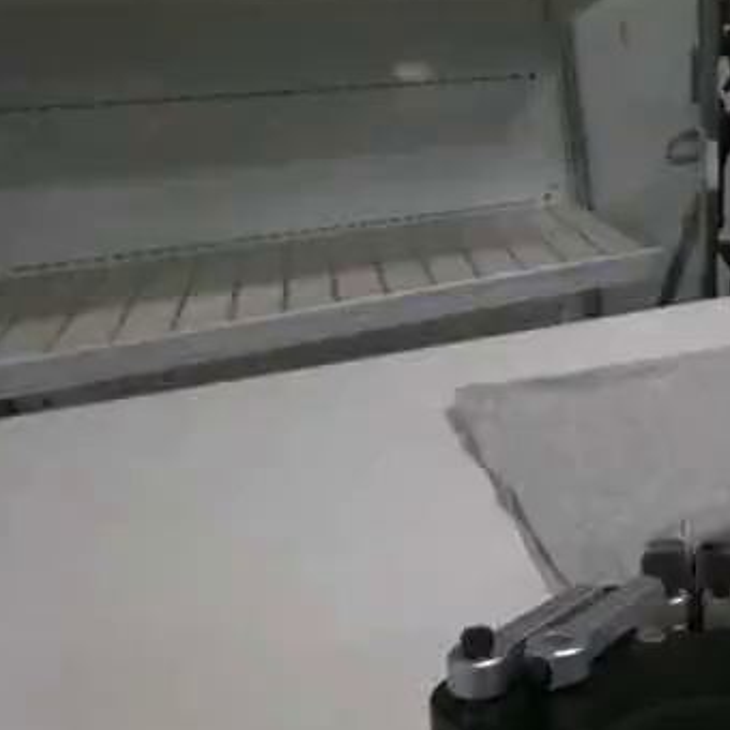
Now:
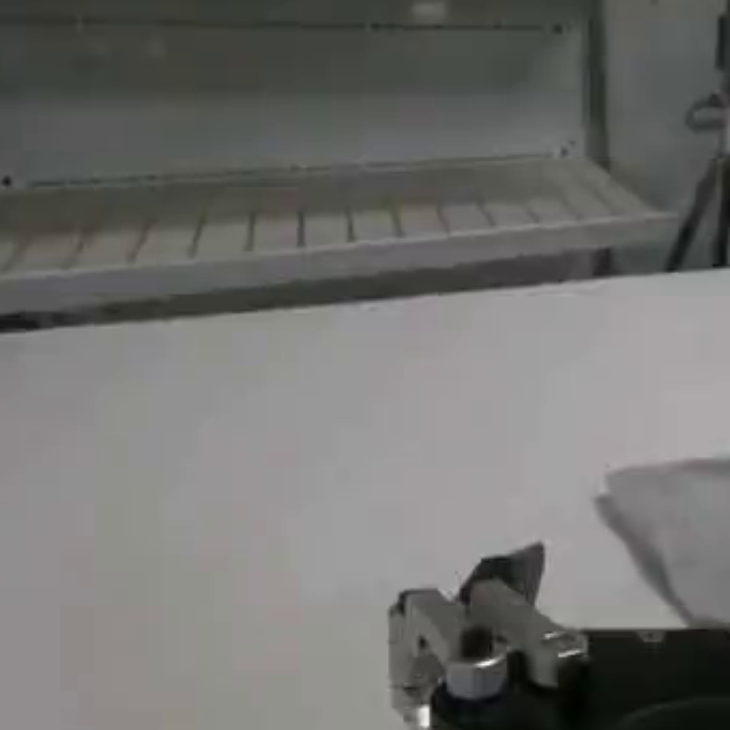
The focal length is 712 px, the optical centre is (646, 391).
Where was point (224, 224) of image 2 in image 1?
[207, 294]
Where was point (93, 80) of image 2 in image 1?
[73, 163]
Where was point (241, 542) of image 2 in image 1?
[208, 633]
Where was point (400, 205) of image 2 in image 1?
[384, 262]
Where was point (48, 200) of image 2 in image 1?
[32, 285]
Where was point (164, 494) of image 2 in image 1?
[127, 586]
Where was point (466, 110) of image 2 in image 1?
[447, 163]
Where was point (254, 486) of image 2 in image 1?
[224, 569]
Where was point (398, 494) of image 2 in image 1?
[377, 567]
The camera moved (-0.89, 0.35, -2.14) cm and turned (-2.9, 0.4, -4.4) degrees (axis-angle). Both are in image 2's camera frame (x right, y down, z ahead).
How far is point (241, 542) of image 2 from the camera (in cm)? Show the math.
Match in image 1: (208, 633)
Lens distortion: small
Without the rotation = (208, 633) rotated by (2.9, -0.4, 4.4) degrees = (192, 561)
Shift in x = 192 - 241 = -49 px
Pixels from centre = 192 - 646 = -454 px
Depth = (focal length * move right - pixels from centre * move ahead) / shift = (712 * (-0.89) - (-454) * (-2.14)) / (-49) = (-633.68 - 971.56) / (-49) = -1605.24 / (-49) = 32.8 cm
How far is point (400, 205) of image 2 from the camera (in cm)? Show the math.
Match in image 1: (384, 262)
Lens distortion: small
Without the rotation = (384, 262) rotated by (2.9, -0.4, 4.4) degrees = (388, 204)
Shift in x = 388 - 400 = -12 px
Pixels from centre = 388 - 646 = -258 px
Depth = (focal length * move right - pixels from centre * move ahead) / shift = (712 * (-0.89) - (-258) * (-2.14)) / (-12) = (-633.68 - 552.12) / (-12) = -1185.8 / (-12) = 98.8 cm
